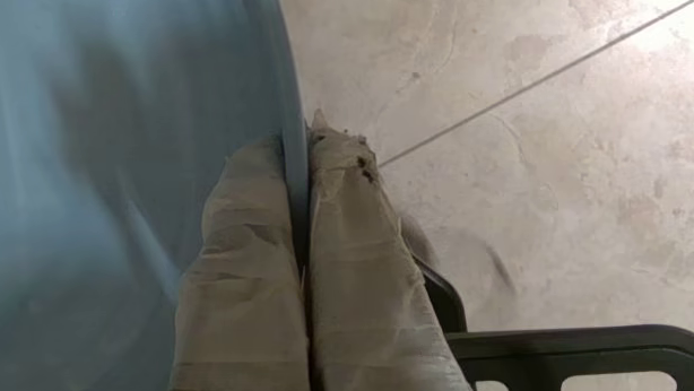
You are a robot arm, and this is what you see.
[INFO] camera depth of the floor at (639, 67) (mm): 641
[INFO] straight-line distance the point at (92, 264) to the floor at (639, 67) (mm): 572
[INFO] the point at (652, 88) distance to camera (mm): 642
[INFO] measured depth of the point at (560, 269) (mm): 687
